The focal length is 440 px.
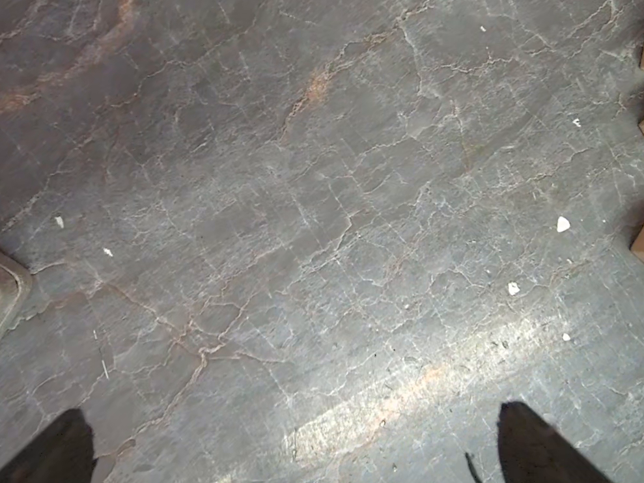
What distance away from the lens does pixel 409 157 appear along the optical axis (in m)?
0.261

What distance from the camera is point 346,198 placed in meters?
0.256

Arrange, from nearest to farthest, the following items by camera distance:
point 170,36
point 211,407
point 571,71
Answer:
point 170,36 → point 211,407 → point 571,71

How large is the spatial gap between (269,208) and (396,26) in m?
0.127

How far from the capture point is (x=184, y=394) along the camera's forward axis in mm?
248

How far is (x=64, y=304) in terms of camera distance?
0.761ft

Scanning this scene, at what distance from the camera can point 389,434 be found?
27.2 cm

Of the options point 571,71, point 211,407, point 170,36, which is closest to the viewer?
point 170,36

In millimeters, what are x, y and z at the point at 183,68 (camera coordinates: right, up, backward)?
(-78, 91, -232)

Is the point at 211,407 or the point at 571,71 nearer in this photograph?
the point at 211,407

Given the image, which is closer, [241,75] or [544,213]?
[241,75]

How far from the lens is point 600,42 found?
0.911 feet

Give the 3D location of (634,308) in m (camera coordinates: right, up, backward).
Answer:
(0.195, -0.037, -0.296)

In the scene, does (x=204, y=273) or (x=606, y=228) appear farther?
(x=606, y=228)

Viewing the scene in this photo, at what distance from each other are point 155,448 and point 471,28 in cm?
29.0

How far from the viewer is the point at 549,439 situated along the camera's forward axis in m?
0.088

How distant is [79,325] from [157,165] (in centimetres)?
8.9

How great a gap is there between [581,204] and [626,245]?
3.9 centimetres

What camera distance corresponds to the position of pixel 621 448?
0.301 meters

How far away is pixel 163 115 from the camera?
0.233 metres

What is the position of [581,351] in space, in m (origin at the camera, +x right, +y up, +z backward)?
(0.158, -0.061, -0.291)

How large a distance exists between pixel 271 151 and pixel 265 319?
0.291 ft

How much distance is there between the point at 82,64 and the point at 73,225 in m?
0.082
